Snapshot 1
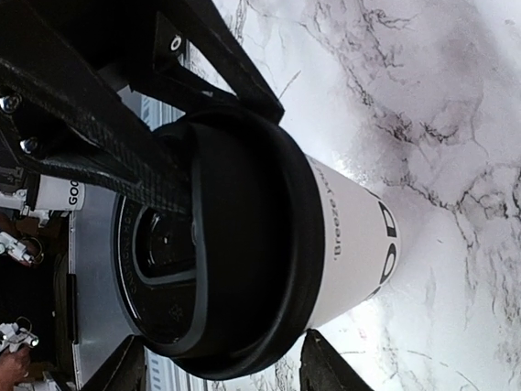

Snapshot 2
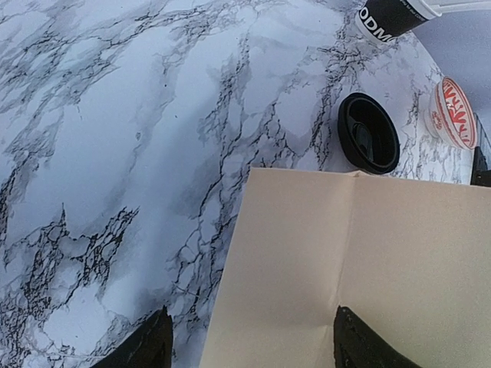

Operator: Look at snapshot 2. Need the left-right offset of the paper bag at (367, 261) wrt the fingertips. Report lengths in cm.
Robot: right by 4.9
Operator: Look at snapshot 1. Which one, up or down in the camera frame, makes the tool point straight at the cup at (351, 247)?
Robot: up
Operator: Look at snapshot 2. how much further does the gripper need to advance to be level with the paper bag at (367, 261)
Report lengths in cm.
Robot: 1.6
